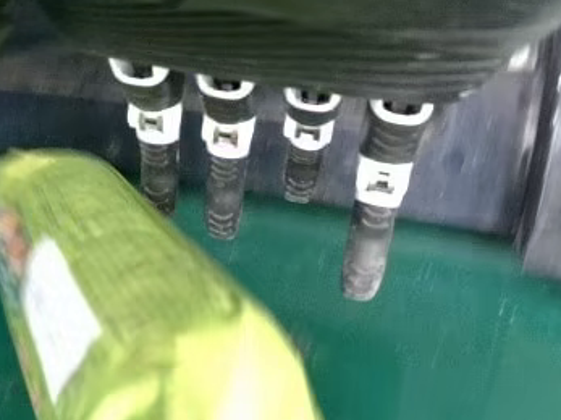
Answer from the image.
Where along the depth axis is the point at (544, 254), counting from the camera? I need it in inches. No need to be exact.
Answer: 8 in
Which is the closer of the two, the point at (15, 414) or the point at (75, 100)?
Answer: The point at (15, 414)
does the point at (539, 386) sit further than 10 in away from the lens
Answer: No
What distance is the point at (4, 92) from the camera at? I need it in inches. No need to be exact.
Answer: 12 in
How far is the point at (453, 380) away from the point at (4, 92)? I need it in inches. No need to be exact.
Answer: 11 in
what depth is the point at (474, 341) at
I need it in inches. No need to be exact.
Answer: 7 in
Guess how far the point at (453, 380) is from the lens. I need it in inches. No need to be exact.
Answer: 7 in
